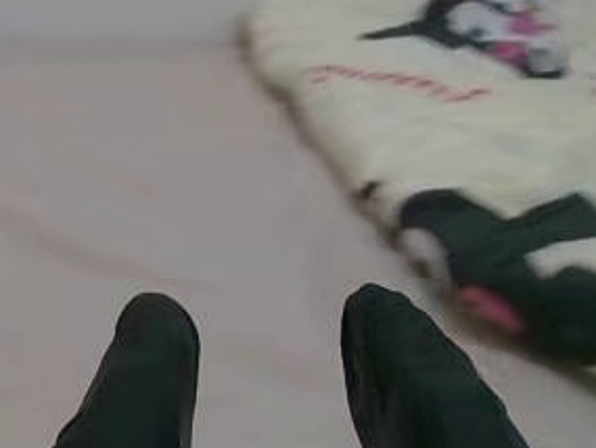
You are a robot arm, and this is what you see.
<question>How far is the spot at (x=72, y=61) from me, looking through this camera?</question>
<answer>approx. 81.7 cm</answer>
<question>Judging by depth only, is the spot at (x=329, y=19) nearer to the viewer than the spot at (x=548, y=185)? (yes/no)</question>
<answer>no</answer>
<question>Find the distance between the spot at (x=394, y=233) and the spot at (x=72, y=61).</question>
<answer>approx. 41.2 cm</answer>
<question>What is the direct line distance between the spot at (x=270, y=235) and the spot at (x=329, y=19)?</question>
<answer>approx. 31.6 cm</answer>
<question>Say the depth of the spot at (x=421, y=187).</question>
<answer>approx. 55.5 cm</answer>
